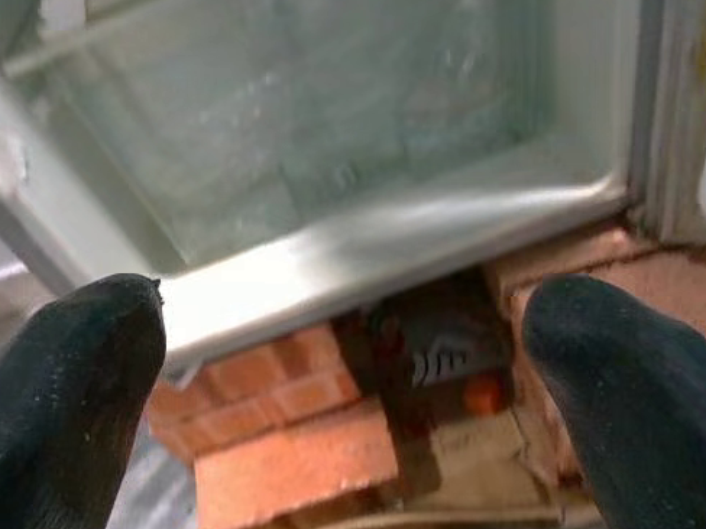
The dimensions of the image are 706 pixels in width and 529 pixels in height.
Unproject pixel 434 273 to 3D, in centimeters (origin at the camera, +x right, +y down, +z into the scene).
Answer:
(6.5, 0.8, 48.4)

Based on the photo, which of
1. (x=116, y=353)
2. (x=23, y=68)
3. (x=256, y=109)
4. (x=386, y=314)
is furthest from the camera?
(x=386, y=314)

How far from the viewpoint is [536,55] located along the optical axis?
1.559 ft

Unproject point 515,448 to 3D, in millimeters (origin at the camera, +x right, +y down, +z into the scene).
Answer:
(157, 180, 578)

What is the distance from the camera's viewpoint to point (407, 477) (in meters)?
0.587

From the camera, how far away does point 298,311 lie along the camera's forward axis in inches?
18.76

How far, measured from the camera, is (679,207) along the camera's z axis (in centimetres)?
42.1

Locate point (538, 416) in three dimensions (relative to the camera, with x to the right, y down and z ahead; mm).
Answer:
(164, 135, 529)

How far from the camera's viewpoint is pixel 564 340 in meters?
0.089

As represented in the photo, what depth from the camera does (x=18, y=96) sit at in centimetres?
38.0

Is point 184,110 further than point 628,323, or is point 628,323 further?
point 184,110

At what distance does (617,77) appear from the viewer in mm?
405

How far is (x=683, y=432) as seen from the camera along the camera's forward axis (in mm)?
66

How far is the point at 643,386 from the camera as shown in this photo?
0.238 ft

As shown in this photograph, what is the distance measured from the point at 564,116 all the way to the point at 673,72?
13.3 cm

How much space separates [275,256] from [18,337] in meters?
0.445

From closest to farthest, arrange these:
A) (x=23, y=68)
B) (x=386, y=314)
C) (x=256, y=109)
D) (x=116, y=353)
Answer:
(x=116, y=353)
(x=23, y=68)
(x=256, y=109)
(x=386, y=314)

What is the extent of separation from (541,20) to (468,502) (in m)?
0.424

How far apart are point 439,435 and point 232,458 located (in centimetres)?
21.4

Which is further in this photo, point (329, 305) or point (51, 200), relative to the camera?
point (329, 305)

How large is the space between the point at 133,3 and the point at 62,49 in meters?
0.058

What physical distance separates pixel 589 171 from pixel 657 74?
106mm

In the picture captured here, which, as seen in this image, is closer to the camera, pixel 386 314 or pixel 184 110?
pixel 184 110
